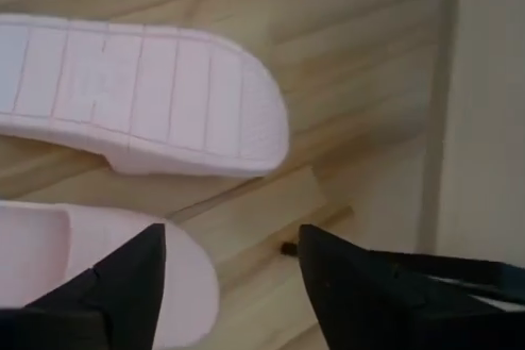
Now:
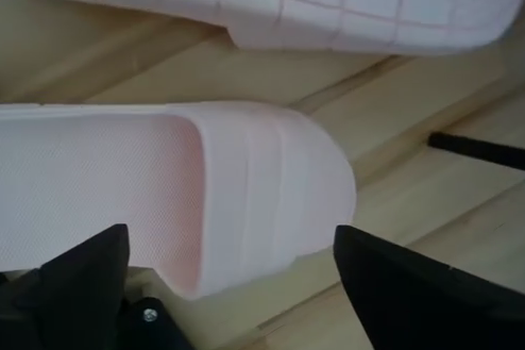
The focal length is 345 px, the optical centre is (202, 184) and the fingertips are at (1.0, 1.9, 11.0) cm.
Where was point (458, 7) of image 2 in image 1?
[242, 143]
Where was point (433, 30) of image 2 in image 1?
[229, 158]
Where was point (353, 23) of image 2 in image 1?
[177, 153]
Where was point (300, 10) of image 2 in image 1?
[142, 143]
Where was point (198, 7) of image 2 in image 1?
[76, 139]
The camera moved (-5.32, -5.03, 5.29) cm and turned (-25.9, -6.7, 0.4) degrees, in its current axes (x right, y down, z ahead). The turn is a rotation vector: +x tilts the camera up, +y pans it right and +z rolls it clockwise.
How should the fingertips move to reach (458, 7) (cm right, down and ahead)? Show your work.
In image 1: (242, 143)
Lens distortion: small
With the camera's turn undone = (242, 143) rotated by (25.9, 6.7, -0.4) degrees = (295, -41)
Shift in x = 295 − 458 = -163 px
Pixels from centre = 295 − 202 = 93 px
Depth = (focal length × move right − pixels from centre × move ahead) / shift = (345 × (-5.32) − 93 × 5.29) / (-163) = (-1835.4 − 491.97) / (-163) = -2327.37 / (-163) = 14.3 cm
Right of the camera ≈ 10.8 cm
Down from the camera ≈ -7.4 cm
From the fingertips = (right, down, depth) − fingertips = (10.8, -7.4, 14.3) − (1.0, 1.9, 11.0) = (9.8, -9.3, 3.3) cm
Between the fingers? no
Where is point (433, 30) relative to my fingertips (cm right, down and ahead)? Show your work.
In image 1: (229, 158)
Lens distortion: small
With the camera's turn undone = (229, 158) rotated by (25.9, 6.7, -0.4) degrees = (278, -20)
Shift in x = 278 − 433 = -155 px
Pixels from centre = 278 − 202 = 76 px
Depth = (focal length × move right − pixels from centre × move ahead) / shift = (345 × (-5.32) − 76 × 5.29) / (-155) = (-1835.4 − 402.04) / (-155) = -2237.44 / (-155) = 14.4 cm
Right of the camera = (x − centre x) × depth / focal length = (433 − 202) × 14.4 / 345 = 9.6 cm
Down from the camera = (y − centre y) × depth / focal length = (30 − 184) × 14.4 / 345 = -6.4 cm
From the fingertips = (right, down, depth) − fingertips = (9.6, -6.4, 14.4) − (1.0, 1.9, 11.0) = (8.6, -8.3, 3.4) cm
Between the fingers? no
